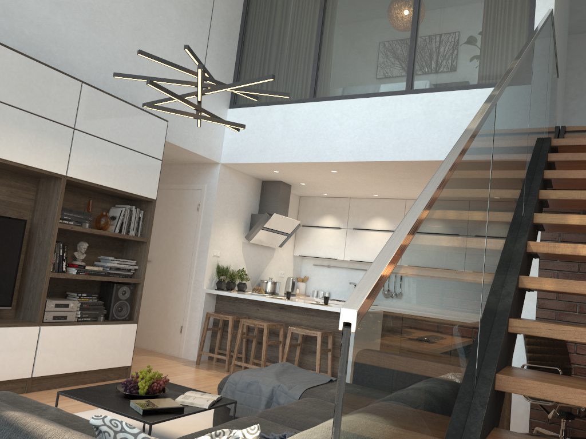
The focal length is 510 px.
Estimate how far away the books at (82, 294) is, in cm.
447.5
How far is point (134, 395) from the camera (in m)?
2.900
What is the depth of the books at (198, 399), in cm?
290.2
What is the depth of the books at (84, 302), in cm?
445.5
